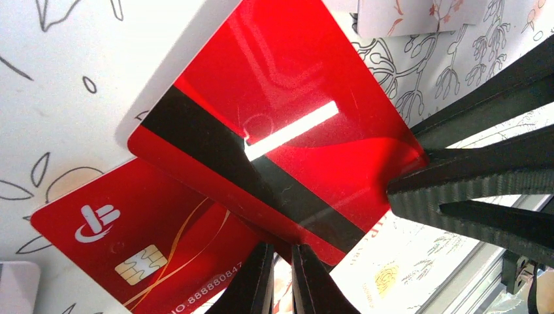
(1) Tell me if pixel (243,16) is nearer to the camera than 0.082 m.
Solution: Yes.
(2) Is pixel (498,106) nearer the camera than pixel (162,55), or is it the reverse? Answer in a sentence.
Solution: Pretty sure it's pixel (162,55).
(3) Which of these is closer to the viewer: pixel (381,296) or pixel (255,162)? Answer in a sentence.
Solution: It's pixel (255,162).
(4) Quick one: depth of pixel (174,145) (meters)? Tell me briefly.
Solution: About 0.067 m.
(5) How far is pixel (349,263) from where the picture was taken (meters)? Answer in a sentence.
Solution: I'd estimate 0.126 m.
